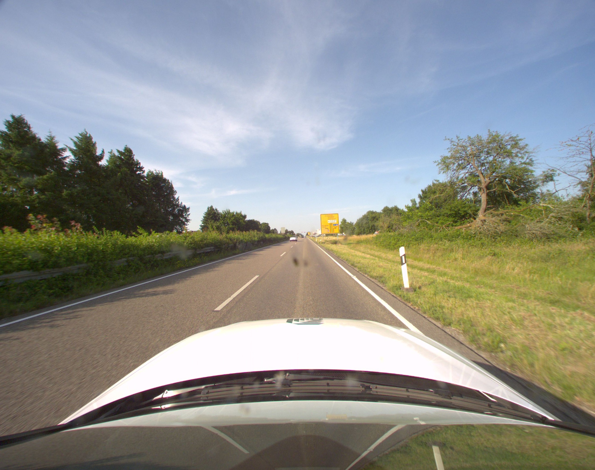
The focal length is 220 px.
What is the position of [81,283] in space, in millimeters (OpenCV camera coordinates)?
(-6496, 1443, 6565)

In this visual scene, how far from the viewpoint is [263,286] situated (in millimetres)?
6665

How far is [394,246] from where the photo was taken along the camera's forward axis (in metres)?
20.1

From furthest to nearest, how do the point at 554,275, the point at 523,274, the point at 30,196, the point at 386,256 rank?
1. the point at 30,196
2. the point at 386,256
3. the point at 554,275
4. the point at 523,274

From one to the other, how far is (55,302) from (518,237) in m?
22.6

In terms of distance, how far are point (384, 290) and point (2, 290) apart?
9.17 metres

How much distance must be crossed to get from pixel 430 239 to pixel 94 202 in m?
37.1

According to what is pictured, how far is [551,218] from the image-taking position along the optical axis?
53.7 feet

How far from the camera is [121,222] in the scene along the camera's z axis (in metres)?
29.3

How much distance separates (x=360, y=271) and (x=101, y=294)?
28.8ft

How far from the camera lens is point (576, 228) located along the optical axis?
654 inches

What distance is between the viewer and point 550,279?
274 inches

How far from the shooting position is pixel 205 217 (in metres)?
75.1

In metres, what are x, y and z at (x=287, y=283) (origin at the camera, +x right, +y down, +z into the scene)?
(-0.47, 1.58, 7.22)

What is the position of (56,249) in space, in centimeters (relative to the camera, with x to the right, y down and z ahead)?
(-646, 41, 587)

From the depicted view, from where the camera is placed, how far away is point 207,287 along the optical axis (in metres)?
6.59

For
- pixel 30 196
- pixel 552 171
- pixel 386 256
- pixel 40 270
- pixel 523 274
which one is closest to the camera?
pixel 40 270

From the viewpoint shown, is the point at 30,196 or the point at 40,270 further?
the point at 30,196

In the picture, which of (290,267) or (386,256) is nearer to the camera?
(290,267)

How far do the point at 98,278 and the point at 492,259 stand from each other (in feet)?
49.5

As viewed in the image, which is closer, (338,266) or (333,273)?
(333,273)

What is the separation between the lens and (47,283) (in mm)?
5890

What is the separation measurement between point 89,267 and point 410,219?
30.0 metres
